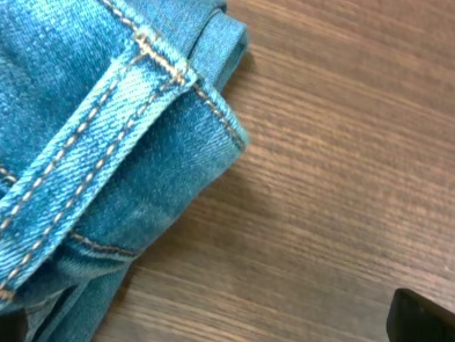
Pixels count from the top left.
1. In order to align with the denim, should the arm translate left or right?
It's left for the denim.
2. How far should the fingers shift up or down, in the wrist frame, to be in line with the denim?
Nudge it 4.8 cm up.
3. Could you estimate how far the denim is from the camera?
Approximately 7.2 cm.
